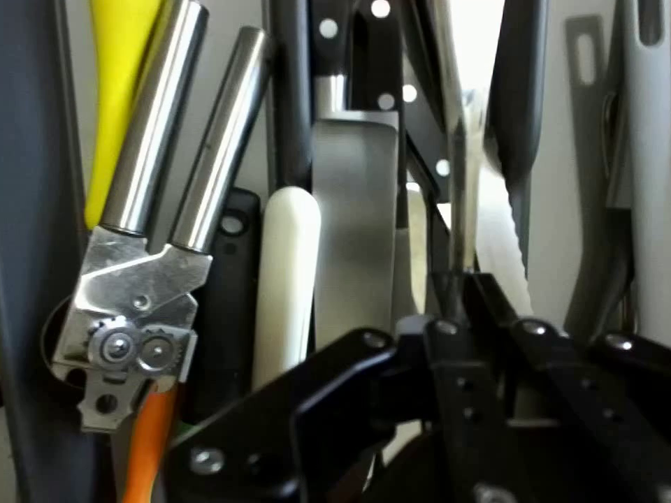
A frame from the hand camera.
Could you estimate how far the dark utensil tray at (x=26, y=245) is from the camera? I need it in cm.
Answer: 21.8 centimeters
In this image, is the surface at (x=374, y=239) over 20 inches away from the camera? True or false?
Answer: false
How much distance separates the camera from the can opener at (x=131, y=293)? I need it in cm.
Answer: 21.5 centimeters
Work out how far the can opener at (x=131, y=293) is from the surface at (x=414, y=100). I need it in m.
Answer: 0.148 meters
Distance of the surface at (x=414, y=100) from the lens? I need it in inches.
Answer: 9.2 inches
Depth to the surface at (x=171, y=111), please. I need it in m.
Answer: 0.218 meters
